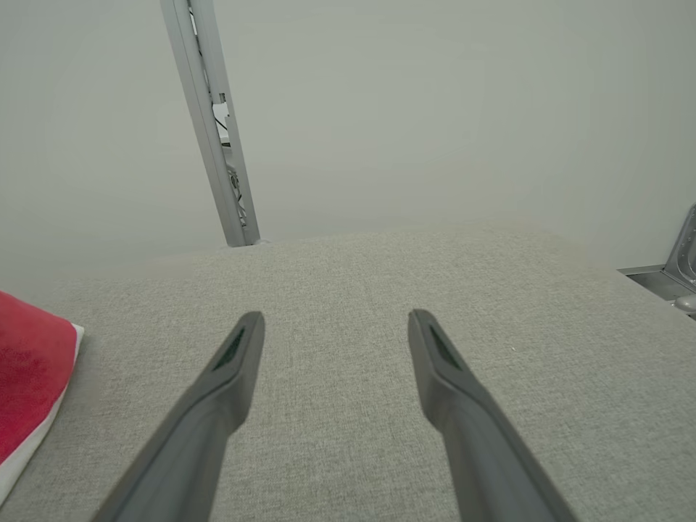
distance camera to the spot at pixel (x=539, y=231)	0.411 meters
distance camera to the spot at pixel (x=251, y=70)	0.585 meters
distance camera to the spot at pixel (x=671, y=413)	0.187 meters
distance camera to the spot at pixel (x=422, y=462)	0.168 meters
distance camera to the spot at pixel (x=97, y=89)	0.553 meters
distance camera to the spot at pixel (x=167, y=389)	0.208 meters
